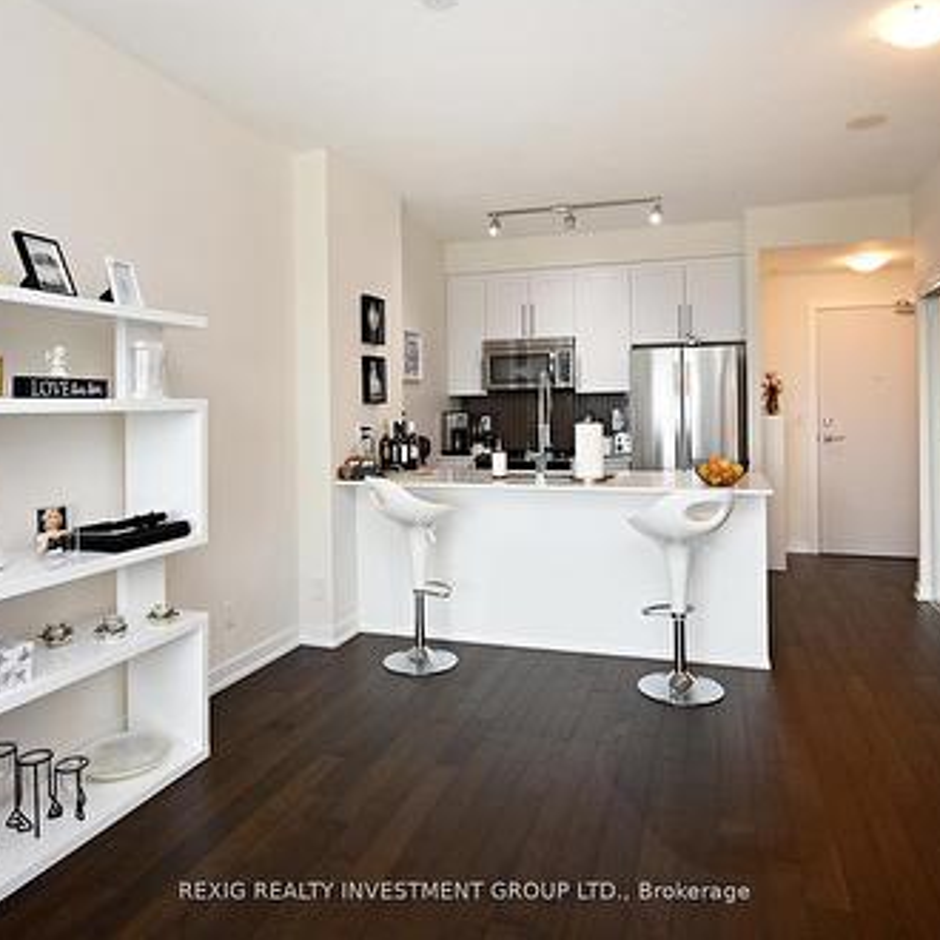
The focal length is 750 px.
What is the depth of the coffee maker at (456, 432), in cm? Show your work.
Opposite edges: (457, 409), (456, 455)
Actual size ≈ 38.9 cm
Size in the image = √((457 − 456)² + (455 − 409)²) = 46 px
Depth = focal length × actual size ÷ size in the image = 750 × 38.9 ÷ 46 = 634.2 cm
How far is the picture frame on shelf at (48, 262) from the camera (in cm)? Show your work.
Opposite edges: (13, 230), (78, 295)
Actual size ≈ 29.4 cm
Size in the image = √((78 − 13)² + (295 − 230)²) = 92 px
Depth = focal length × actual size ÷ size in the image = 750 × 29.4 ÷ 92 = 239.7 cm
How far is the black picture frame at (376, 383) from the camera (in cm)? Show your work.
Opposite edges: (374, 354), (375, 405)
Actual size ≈ 31.3 cm
Size in the image = √((375 − 374)² + (405 − 354)²) = 51 px
Depth = focal length × actual size ÷ size in the image = 750 × 31.3 ÷ 51 = 460.3 cm
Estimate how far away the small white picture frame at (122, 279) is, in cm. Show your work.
Opposite edges: (113, 257), (126, 305)
Actual size ≈ 17.7 cm
Size in the image = √((126 − 113)² + (305 − 257)²) = 50 px
Depth = focal length × actual size ÷ size in the image = 750 × 17.7 ÷ 50 = 265.5 cm
